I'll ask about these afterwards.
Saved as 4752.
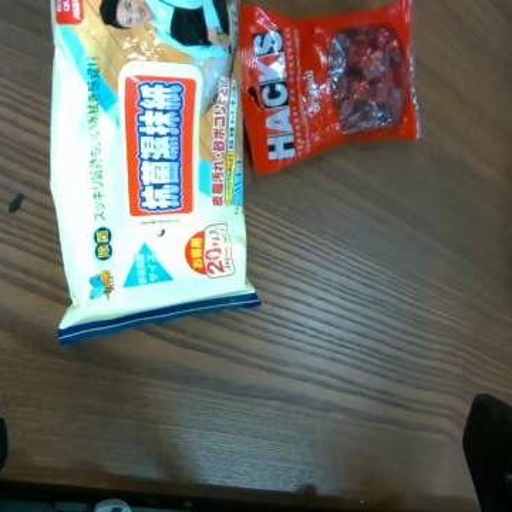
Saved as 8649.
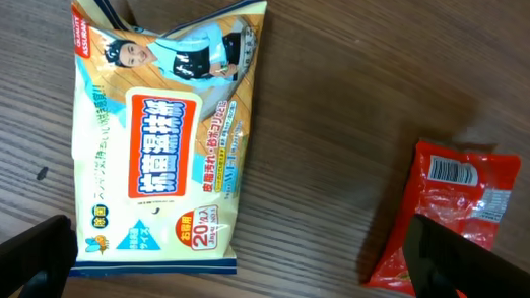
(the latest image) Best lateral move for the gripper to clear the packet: right.
